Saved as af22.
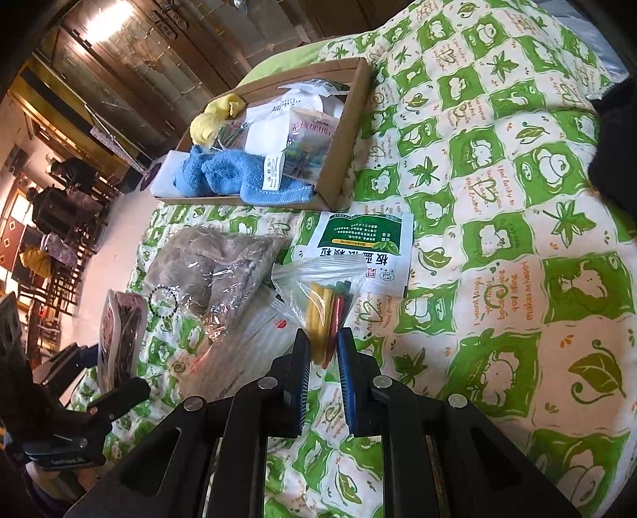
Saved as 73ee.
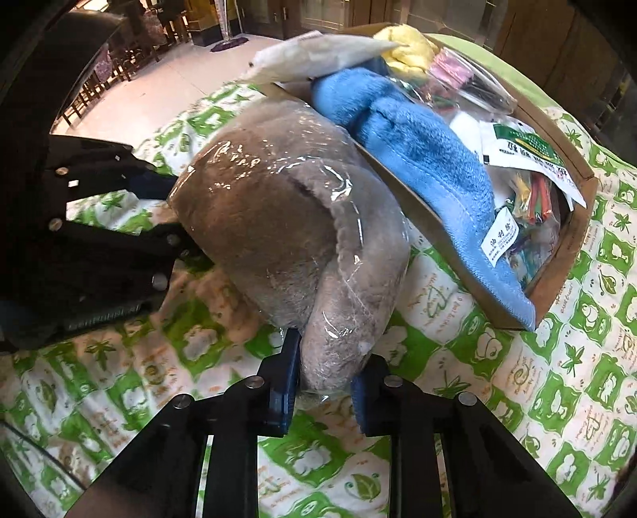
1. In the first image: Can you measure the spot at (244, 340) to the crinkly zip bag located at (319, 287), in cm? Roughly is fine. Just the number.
9
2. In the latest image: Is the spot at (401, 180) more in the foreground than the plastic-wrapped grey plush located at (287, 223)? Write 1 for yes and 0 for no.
0
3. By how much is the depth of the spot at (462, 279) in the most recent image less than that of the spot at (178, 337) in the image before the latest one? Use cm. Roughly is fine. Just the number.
12
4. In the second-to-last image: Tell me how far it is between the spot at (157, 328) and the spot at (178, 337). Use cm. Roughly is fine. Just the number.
4
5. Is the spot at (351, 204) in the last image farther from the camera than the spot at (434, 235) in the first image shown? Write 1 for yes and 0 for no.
0
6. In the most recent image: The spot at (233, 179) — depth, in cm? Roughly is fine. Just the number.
8
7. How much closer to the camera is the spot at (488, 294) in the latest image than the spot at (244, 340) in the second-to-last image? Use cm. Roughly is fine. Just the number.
8
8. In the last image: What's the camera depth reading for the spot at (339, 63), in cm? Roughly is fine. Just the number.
10
